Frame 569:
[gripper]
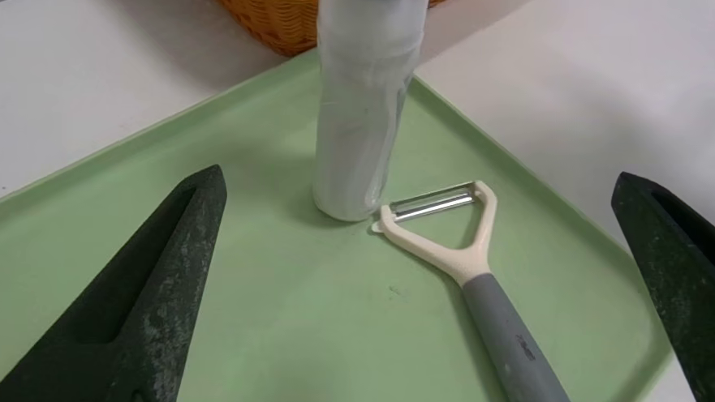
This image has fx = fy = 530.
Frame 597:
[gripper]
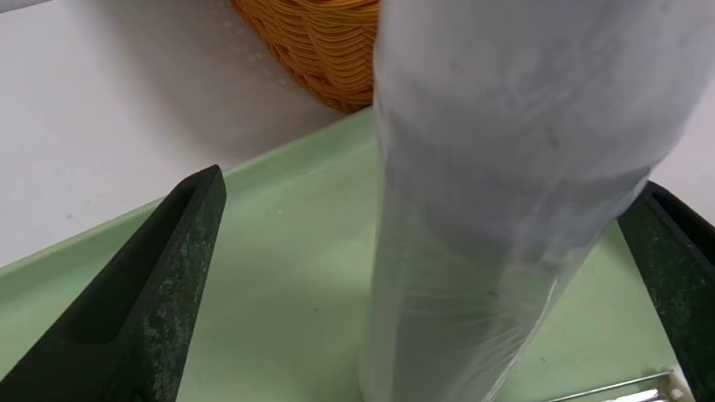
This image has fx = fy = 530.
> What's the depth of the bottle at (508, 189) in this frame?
roughly 61 millimetres
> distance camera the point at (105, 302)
roughly 82 millimetres
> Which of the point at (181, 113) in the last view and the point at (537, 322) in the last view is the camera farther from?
the point at (181, 113) in the last view
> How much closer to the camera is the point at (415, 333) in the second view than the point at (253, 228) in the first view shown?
179 millimetres
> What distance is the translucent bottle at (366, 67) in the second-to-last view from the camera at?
roughly 191 millimetres
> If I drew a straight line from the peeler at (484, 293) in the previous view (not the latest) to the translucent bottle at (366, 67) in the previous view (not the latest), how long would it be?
roughly 123 millimetres
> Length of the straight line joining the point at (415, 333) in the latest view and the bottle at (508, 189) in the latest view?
roughly 44 millimetres
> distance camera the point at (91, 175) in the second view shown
roughly 206 millimetres
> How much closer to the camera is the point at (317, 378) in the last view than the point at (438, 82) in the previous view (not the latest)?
199 millimetres
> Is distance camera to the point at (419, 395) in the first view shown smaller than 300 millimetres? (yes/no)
yes
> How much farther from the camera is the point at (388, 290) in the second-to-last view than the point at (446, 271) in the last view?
184 millimetres
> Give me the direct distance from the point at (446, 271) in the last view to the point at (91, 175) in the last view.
roughly 174 millimetres
